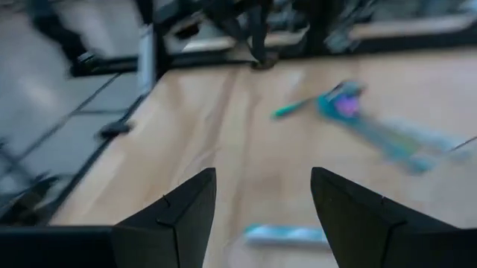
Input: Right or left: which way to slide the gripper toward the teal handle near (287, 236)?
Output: That's right.
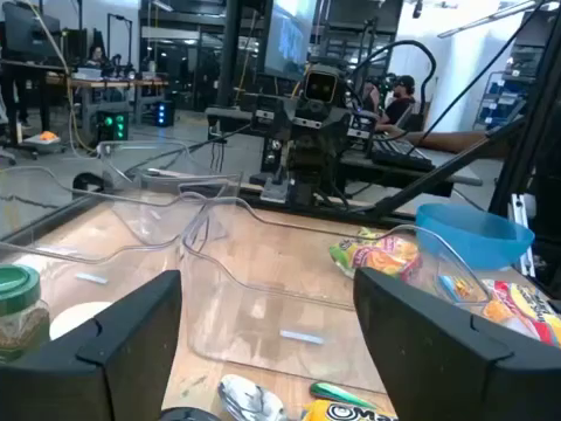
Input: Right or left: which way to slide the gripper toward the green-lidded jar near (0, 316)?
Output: That's left.
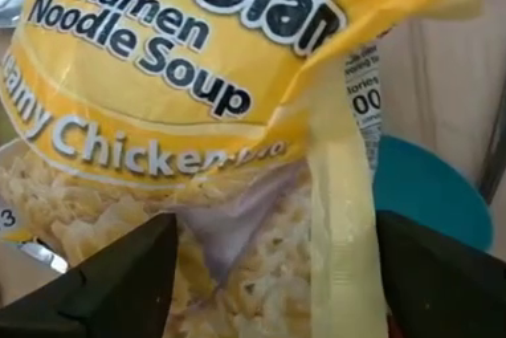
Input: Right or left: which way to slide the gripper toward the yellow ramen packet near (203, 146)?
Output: That's left.
